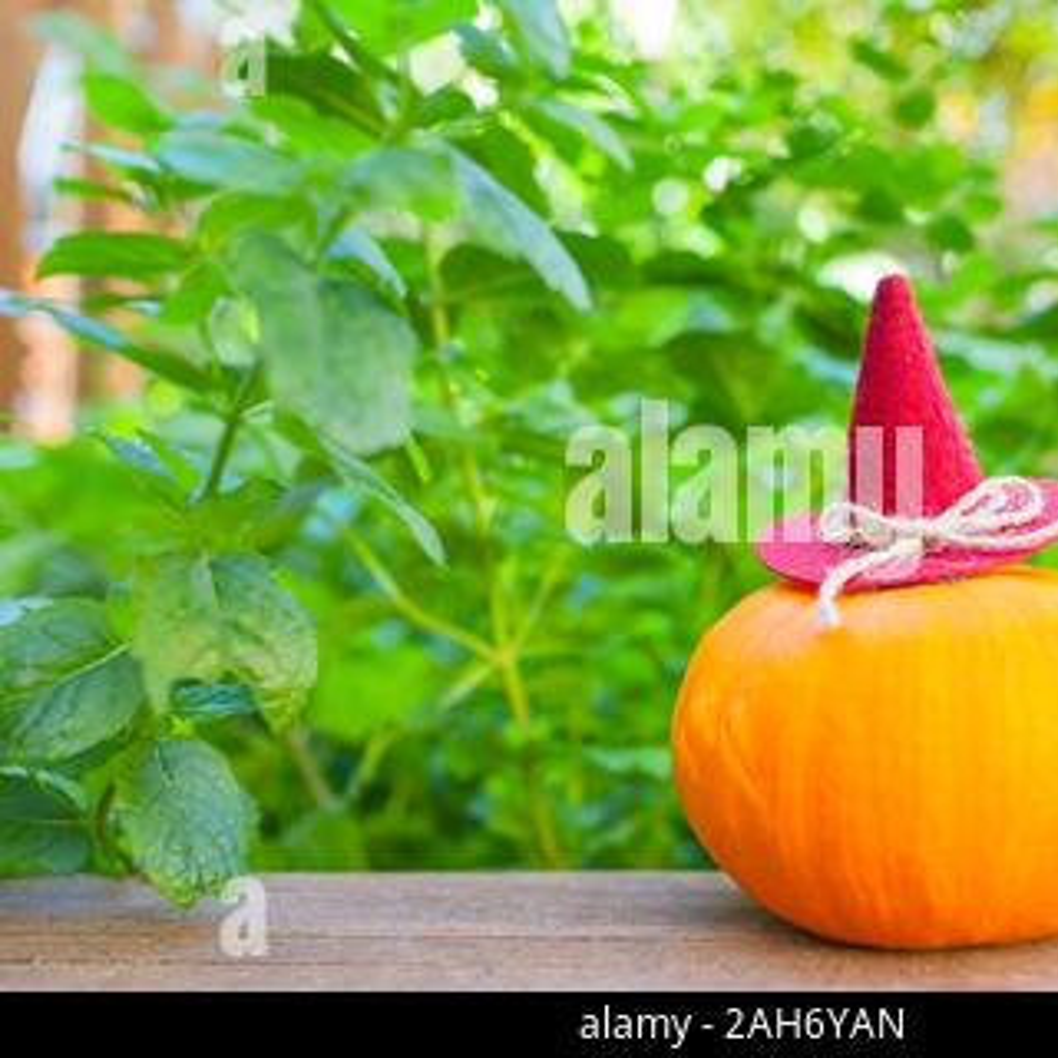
Depth of the plant stem located at (490,583) from the viewer (m)? Tell me briefly. I'd say 0.849 m.
How far away from the viewer does the pink felt hat located at (917,481) sit (m)? Tell me briefly. It's roughly 0.655 m from the lens.
Estimate, in the real 3D scene, the distance from the pink felt hat located at (917,481) to the hat brim located at (924,570). I need it in m. Tell me briefly. Close to 0.023 m.
So how far is the orange pumpkin located at (937,758) from the plant stem located at (490,583) (m)? Tell me briefly. Just about 0.261 m.
